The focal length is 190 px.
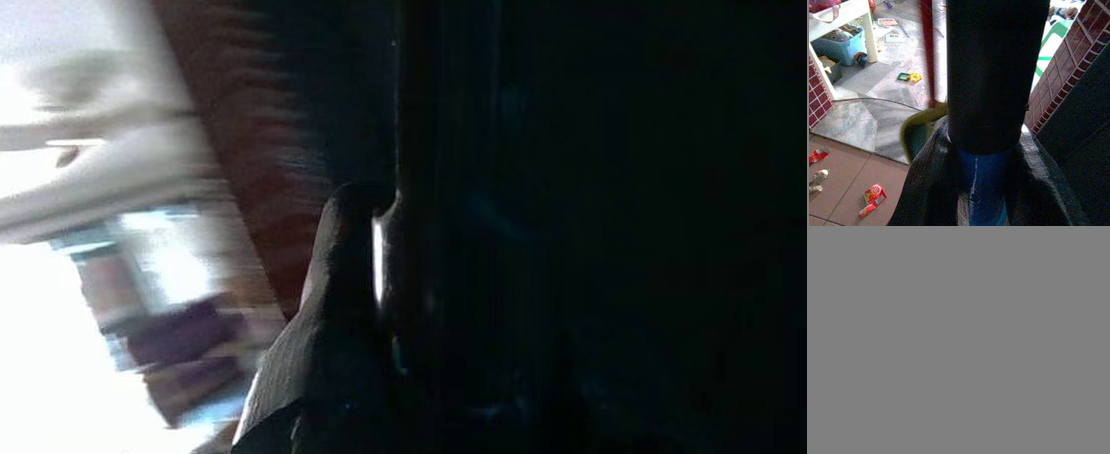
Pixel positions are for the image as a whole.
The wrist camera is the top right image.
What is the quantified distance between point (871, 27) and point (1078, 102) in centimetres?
119.7

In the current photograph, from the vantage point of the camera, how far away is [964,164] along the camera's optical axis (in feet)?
0.219

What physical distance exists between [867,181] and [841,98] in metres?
0.517

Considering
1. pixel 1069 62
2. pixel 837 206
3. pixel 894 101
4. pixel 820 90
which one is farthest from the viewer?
pixel 894 101

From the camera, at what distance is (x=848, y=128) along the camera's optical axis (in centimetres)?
93.9

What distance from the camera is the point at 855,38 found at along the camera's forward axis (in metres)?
1.185

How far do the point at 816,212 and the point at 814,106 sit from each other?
45.7 centimetres

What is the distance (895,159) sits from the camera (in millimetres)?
875

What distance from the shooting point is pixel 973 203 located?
3.00 inches

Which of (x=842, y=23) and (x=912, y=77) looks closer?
(x=842, y=23)

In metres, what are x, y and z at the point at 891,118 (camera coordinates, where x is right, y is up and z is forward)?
(-0.370, -0.039, 1.019)

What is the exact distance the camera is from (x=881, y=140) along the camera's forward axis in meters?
0.926

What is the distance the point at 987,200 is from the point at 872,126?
1005 millimetres

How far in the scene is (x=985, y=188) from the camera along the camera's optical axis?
7.0cm

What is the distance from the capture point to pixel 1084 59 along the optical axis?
1.278 feet

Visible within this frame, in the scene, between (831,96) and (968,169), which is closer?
(968,169)

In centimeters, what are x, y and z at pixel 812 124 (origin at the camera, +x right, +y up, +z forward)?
(-70.3, -6.1, 90.0)

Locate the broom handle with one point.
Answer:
(929,52)
